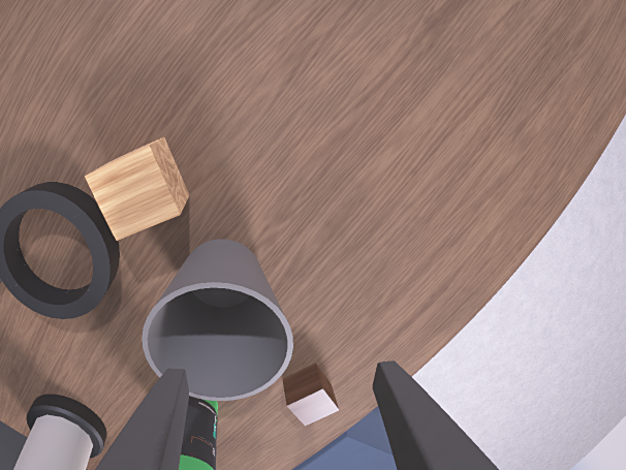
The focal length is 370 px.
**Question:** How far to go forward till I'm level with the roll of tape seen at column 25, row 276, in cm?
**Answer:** 11.6 centimeters more.

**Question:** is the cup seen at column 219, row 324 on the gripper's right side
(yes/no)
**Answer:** no

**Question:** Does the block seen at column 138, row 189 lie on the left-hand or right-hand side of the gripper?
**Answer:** The answer is left.

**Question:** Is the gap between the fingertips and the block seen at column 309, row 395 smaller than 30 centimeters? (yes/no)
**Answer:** yes

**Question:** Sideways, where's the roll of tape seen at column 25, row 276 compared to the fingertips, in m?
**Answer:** For the roll of tape seen at column 25, row 276: 0.193 meters to the left.

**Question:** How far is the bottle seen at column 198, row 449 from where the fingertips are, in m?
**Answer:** I estimate 0.158 meters.

